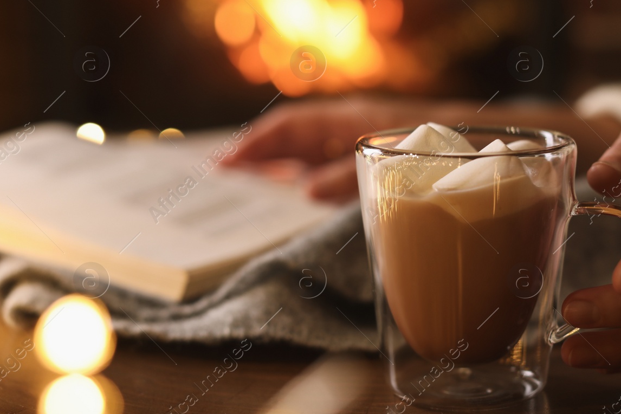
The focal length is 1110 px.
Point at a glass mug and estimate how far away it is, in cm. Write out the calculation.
Position in the image: (471, 262)
Endpoints: (460, 408), (484, 127)
Apparent span = √((484 − 460)² + (408 − 127)²) = 282 px
True span ≈ 10.4 cm
Distance = focal length × true span / apparent span = 1110 × 10.4 / 282 = 40.9 cm
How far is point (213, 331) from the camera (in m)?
0.46
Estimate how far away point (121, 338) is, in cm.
47.6
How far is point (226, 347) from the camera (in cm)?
46.4
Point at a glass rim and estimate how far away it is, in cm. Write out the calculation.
Position in the image: (481, 128)
Endpoints: (356, 144), (575, 141)
Apparent span = √((575 − 356)² + (144 − 141)²) = 219 px
True span ≈ 8.4 cm
Distance = focal length × true span / apparent span = 1110 × 8.4 / 219 = 42.6 cm
